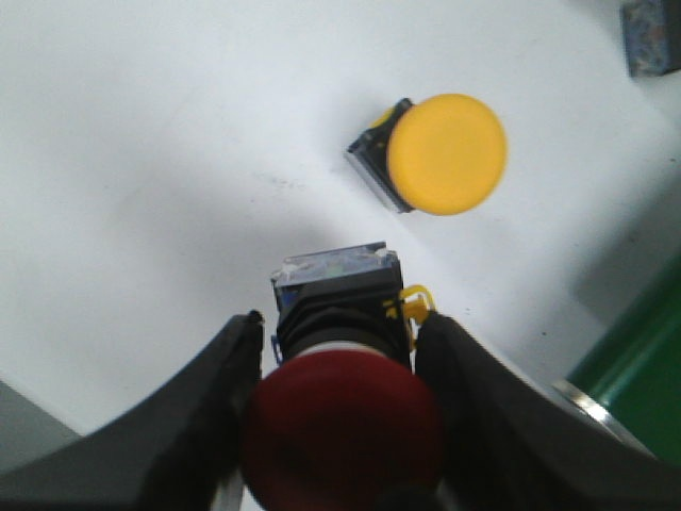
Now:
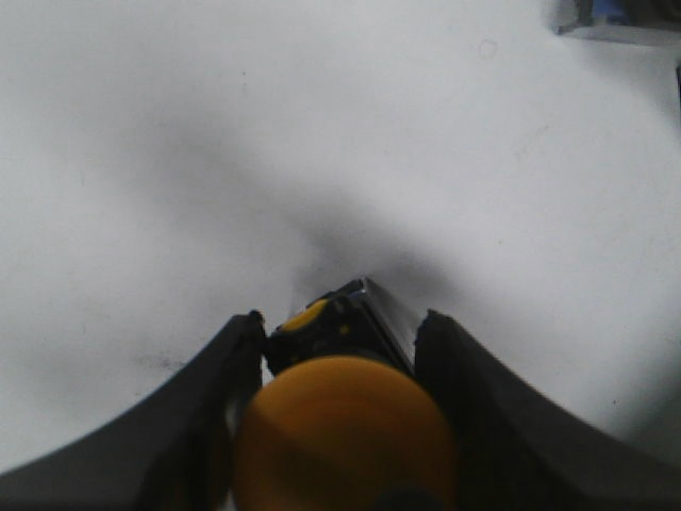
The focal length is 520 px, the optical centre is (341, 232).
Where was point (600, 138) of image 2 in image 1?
[566, 48]
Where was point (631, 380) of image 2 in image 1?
[588, 229]
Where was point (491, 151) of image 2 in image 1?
[494, 49]
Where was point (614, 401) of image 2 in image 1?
[577, 244]
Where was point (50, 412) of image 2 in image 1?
[185, 206]
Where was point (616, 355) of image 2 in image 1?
[578, 207]
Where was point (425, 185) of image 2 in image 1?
[450, 69]
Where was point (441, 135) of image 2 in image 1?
[462, 35]
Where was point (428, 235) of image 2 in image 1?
hidden
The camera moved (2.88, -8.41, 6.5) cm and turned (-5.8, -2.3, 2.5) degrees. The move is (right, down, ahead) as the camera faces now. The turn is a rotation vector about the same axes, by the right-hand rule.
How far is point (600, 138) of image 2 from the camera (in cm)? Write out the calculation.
Same point in image 1: (566, 48)
Lens distortion: small
Without the rotation = (566, 48) rotated by (5.8, 2.3, -2.5) degrees = (592, -29)
Disparity in y = -29 - 138 = -167 px
Pixels from centre = -29 - 232 = -261 px
Depth = (focal length × move down - pixels from centre × move ahead) / disparity = (520 × (-8.41) - (-261) × 6.5) / (-167) = (-4373.2 - (-1696.5)) / (-167) = -2676.7 / (-167) = 16.0 cm
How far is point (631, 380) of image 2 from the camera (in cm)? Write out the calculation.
Same point in image 1: (588, 229)
Lens distortion: small
Without the rotation = (588, 229) rotated by (5.8, 2.3, -2.5) degrees = (614, 164)
Disparity in y = 164 - 380 = -216 px
Pixels from centre = 164 - 232 = -68 px
Depth = (focal length × move down - pixels from centre × move ahead) / disparity = (520 × (-8.41) - (-68) × 6.5) / (-216) = (-4373.2 - (-442)) / (-216) = -3931.2 / (-216) = 18.2 cm
